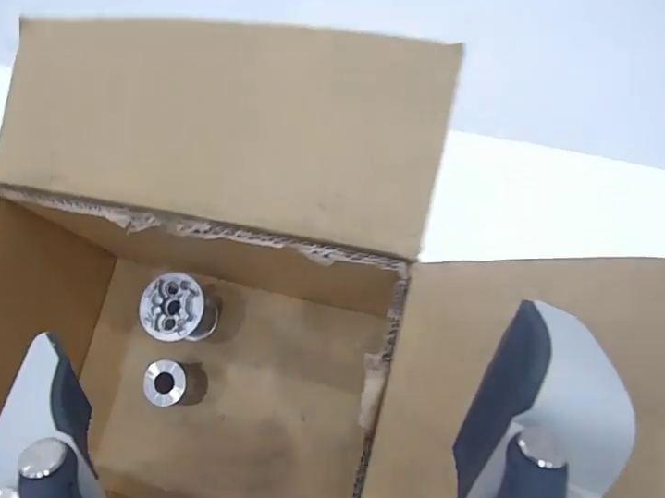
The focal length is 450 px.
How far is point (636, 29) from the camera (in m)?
1.10
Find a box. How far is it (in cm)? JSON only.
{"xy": [273, 164], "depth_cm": 26.0}
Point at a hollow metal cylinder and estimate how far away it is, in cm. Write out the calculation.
Location: (178, 309)
Opposite edges: (179, 273), (179, 340)
Size in the image = 340 − 273 = 67 px
Actual size ≈ 5.7 cm
Depth = focal length × actual size ÷ size in the image = 450 × 5.7 ÷ 67 = 38.3 cm
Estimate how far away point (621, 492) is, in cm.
14.5
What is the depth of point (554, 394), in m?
0.08
